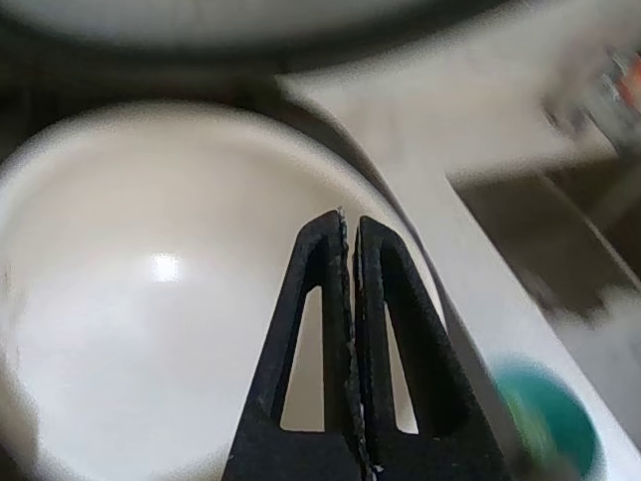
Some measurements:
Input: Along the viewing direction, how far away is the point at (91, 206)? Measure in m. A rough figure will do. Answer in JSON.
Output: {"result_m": 0.40}
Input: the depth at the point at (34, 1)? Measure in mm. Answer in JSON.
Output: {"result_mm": 270}
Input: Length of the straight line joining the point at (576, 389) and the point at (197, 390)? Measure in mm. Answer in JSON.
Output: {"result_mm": 373}
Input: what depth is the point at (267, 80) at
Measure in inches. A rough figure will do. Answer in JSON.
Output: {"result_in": 16}
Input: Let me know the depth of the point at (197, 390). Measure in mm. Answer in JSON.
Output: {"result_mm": 418}
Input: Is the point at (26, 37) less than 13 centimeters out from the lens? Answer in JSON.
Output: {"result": false}
